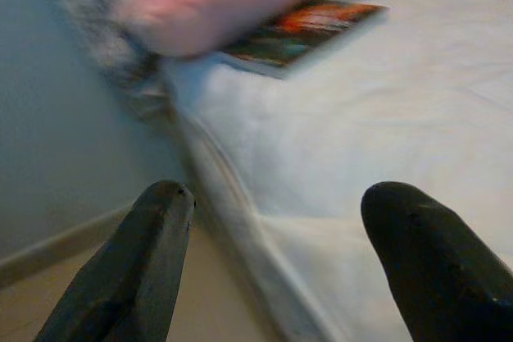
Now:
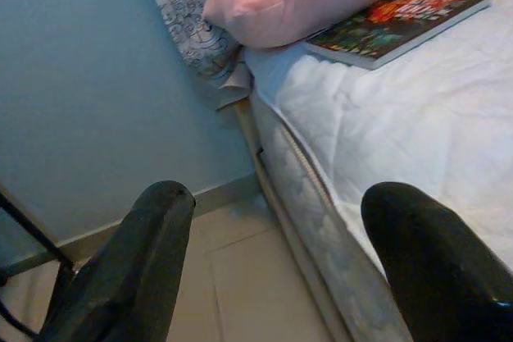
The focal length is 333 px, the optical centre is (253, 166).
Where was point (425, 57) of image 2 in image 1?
[331, 67]
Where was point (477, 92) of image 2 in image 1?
[374, 101]
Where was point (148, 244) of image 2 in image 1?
on the gripper
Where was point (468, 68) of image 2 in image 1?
[367, 78]
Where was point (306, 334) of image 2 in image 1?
[247, 336]
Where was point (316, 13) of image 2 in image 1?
[229, 22]
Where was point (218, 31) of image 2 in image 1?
[131, 38]
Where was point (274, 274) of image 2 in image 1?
[212, 281]
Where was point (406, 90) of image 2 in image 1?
[314, 100]
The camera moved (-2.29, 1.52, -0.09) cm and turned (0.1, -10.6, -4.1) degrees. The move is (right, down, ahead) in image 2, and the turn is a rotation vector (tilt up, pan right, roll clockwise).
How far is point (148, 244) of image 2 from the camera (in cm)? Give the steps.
In image 1: it moves with the camera, so can't triangulate
Depth by eye ≈ 6.8 cm
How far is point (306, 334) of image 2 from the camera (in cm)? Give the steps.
In image 1: (247, 336)
Lens distortion: small
With the camera's turn undone = (247, 336) rotated by (-0.1, 10.6, 4.1) degrees = (297, 340)
Disparity in x = 297 - 306 = -9 px, too small to triangulate
Depth by eye ≈ 77.4 cm
